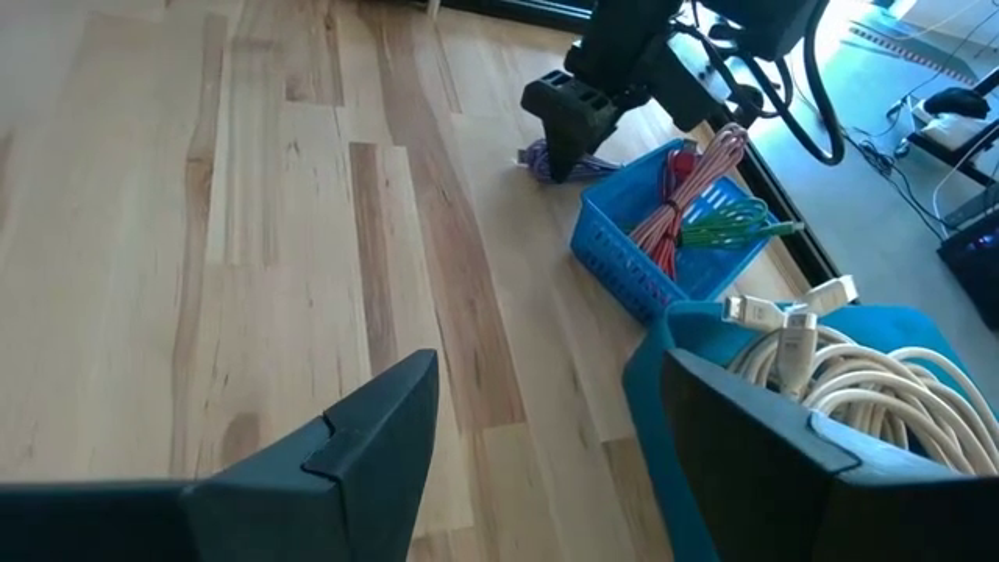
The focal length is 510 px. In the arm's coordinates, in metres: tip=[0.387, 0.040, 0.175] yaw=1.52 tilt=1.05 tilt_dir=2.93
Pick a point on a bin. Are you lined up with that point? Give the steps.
Bin: pixel (665, 384)
Where the gripper would land, going straight down: (430, 538)
Gap right in the picture: about 0.020 m
Gap up in the picture: about -0.006 m, ignoring height (the point only appears above the landing spot because of the viewpoint)
Picture right, in the arm's axes = (cos(yaw), sin(yaw)) = (cos(1.52), sin(1.52)) = (0.051, 0.999)
Picture up, in the arm's axes = (-sin(yaw), cos(yaw)) = (-0.999, 0.051)
Move = gap right * picture right + gap up * picture up = 0.020 * (0.051, 0.999) + (-0.006) * (-0.999, 0.051) = (0.007, 0.020) m
New position = tip + move = (0.387, 0.040) + (0.007, 0.020) = (0.394, 0.060) m
Length of the move = sqrt(0.007^2 + 0.020^2) = 0.021 m
Lined up (within 0.02 m)? 0.021 >= 0.02, so no
